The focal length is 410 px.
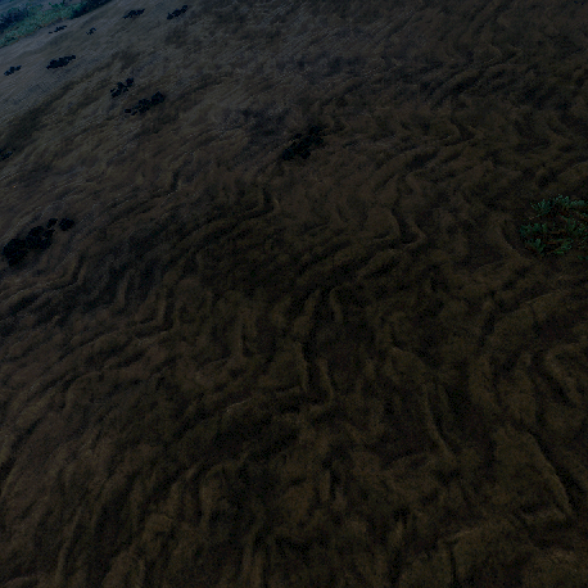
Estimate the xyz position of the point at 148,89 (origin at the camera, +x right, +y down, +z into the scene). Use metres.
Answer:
(-2.58, -3.66, 7.25)

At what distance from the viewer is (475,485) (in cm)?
196

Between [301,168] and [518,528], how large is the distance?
11.2ft

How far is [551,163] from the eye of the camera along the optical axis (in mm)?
3115

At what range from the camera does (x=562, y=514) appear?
1.77 metres

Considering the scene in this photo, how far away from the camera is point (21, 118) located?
26.8ft

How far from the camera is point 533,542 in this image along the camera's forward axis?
176 cm

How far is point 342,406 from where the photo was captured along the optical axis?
2402 millimetres

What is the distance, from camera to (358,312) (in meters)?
2.80

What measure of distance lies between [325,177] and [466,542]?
307 centimetres

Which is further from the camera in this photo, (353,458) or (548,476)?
(353,458)

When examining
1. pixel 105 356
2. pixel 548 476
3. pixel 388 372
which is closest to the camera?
pixel 548 476

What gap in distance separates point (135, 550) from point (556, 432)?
7.07 feet

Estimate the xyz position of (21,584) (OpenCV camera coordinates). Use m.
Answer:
(-1.32, 1.40, 2.16)

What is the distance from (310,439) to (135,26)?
39.7 ft

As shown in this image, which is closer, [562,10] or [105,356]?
[105,356]

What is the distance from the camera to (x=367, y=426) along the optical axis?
2281mm

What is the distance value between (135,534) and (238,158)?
3.71 meters

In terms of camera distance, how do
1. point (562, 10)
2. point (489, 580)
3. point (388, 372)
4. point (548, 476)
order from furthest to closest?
point (562, 10), point (388, 372), point (548, 476), point (489, 580)

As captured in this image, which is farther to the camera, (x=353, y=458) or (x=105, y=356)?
(x=105, y=356)

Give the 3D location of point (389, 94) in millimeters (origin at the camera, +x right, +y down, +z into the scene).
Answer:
(1116, -2325, 4587)

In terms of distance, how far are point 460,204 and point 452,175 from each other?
1.38ft

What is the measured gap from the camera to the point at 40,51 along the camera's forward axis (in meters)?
12.1
